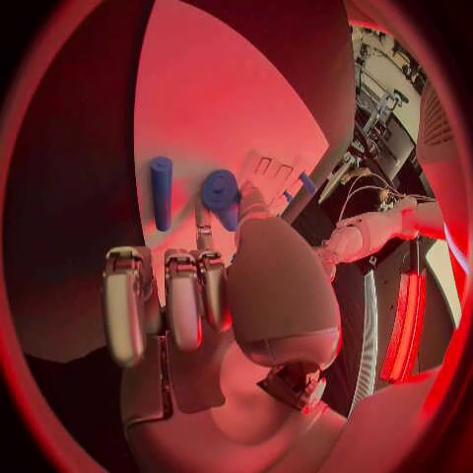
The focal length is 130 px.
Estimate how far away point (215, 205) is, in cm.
11.6
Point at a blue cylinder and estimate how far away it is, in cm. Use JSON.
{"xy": [161, 192], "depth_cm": 7.8}
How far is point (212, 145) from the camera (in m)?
0.096
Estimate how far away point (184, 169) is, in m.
0.096
